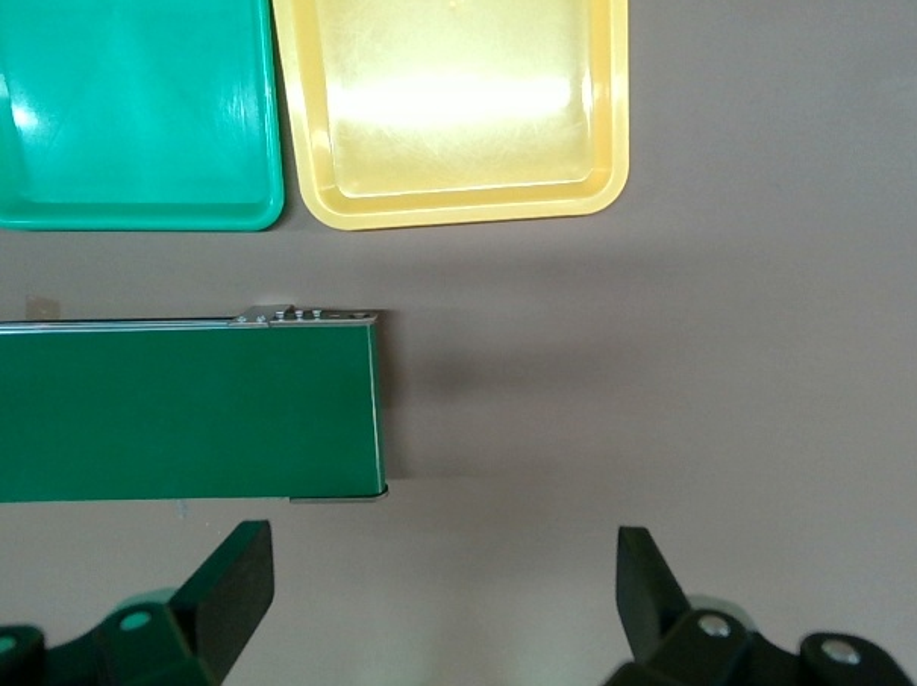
Please find the distance between the yellow tray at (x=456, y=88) and the gripper's fingertips. approximately 0.404 m
